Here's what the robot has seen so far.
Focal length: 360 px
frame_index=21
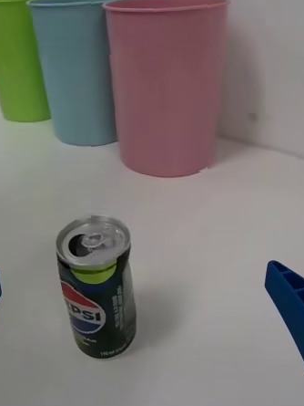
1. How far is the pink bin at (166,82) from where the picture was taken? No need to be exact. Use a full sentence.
Relative to the camera, the pink bin at (166,82) sits at a depth of 0.43 metres.
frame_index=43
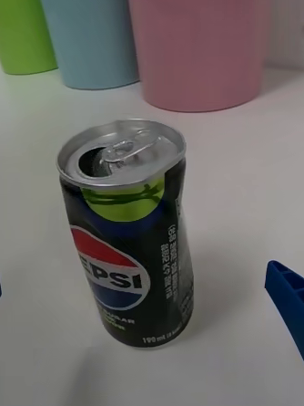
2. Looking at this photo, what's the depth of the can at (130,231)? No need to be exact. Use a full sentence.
Looking through the camera, the can at (130,231) is about 0.13 metres away.
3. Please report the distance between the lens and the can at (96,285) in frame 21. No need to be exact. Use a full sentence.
The distance between the lens and the can at (96,285) in frame 21 is 0.24 metres.
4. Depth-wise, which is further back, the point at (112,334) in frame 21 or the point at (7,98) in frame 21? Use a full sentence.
Measured from the camera, the farther of the point at (112,334) in frame 21 and the point at (7,98) in frame 21 is the point at (7,98) in frame 21.
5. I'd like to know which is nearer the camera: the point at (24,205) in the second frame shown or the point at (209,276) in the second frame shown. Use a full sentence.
Comparing the point at (24,205) in the second frame shown and the point at (209,276) in the second frame shown, the smaller distance from the camera belongs to the point at (209,276) in the second frame shown.
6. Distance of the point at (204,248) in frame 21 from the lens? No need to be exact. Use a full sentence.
In camera coordinates, the point at (204,248) in frame 21 has a depth of 0.39 metres.
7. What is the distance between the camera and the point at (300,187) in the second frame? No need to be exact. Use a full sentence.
In camera coordinates, the point at (300,187) in the second frame has a depth of 0.28 metres.
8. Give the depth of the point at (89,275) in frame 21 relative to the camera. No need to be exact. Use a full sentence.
The point at (89,275) in frame 21 appears at a camera distance of 0.23 metres.
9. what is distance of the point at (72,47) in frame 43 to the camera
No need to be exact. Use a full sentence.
Measured from the camera, the point at (72,47) in frame 43 is 0.46 metres away.
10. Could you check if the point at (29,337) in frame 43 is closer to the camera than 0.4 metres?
Yes.
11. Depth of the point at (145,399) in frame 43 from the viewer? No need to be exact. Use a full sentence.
The point at (145,399) in frame 43 is at a depth of 0.17 metres.
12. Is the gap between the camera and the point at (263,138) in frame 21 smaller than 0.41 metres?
No.
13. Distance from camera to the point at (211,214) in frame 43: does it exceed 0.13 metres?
Yes.
